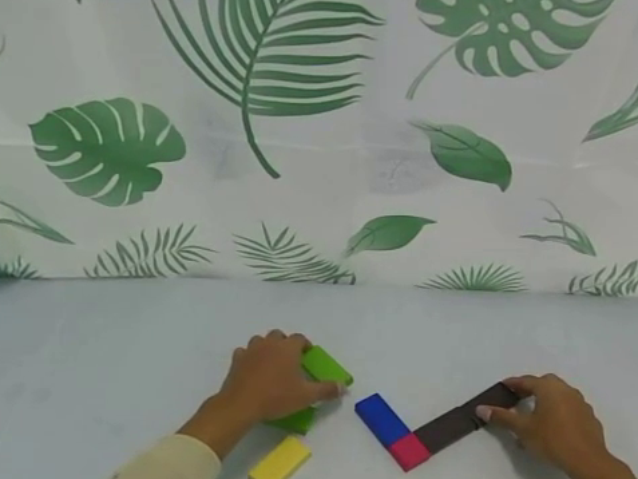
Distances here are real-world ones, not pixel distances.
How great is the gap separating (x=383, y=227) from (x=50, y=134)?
350 millimetres

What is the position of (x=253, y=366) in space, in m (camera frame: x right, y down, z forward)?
(-0.061, 0.131, 0.592)

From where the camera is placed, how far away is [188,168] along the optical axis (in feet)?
2.23

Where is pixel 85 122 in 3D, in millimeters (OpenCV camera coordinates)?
(-214, -117, 608)

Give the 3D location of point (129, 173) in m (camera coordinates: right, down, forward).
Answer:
(-0.193, -0.073, 0.672)

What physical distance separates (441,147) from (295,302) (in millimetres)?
299

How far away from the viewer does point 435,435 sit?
637mm

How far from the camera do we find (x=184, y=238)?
769 mm

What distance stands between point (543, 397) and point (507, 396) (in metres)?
0.07

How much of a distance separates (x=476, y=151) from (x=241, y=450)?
0.39 metres

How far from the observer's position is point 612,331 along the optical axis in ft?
2.45

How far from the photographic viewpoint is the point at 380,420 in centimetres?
64.7

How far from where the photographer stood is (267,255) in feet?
2.50

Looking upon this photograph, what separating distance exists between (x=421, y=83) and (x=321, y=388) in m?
0.32

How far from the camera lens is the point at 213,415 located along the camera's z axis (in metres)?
0.54

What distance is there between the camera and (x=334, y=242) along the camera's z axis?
0.74 meters

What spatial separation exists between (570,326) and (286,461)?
1.241 feet

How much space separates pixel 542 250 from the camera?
714mm
